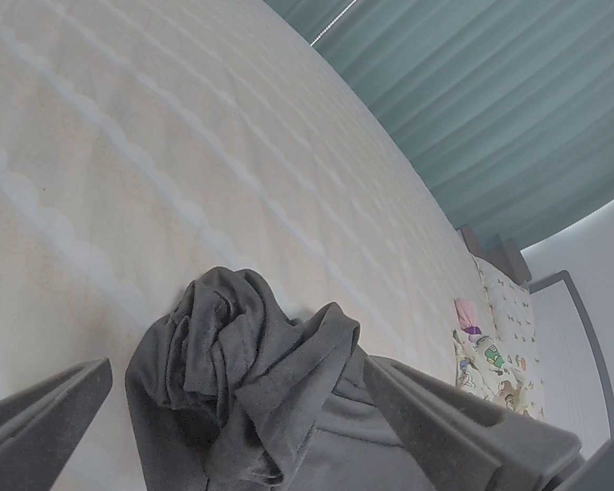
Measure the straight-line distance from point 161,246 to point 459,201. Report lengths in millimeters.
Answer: 1751 mm
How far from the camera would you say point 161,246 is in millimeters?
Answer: 150 mm
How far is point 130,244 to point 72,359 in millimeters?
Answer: 70 mm
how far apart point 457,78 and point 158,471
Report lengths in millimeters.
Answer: 1583 mm
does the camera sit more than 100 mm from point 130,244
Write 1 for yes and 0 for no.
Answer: 1
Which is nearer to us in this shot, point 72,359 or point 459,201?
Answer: Point 72,359
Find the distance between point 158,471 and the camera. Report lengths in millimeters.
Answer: 96 mm
